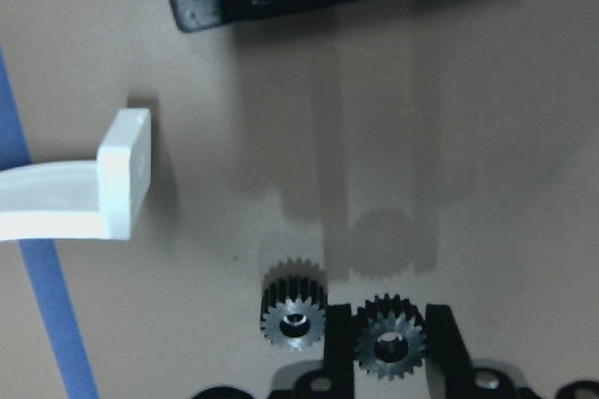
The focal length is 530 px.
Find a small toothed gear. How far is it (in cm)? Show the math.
Pixel: (294, 300)
Edge pixels: (293, 276), (293, 350)
Apparent size = 350 - 276 = 74 px
Actual size ~ 2.2 cm
Distance = focal length * actual size / apparent size = 530 * 2.2 / 74 = 15.8 cm
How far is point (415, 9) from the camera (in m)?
0.139
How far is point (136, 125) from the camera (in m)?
0.130
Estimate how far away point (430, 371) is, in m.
0.146
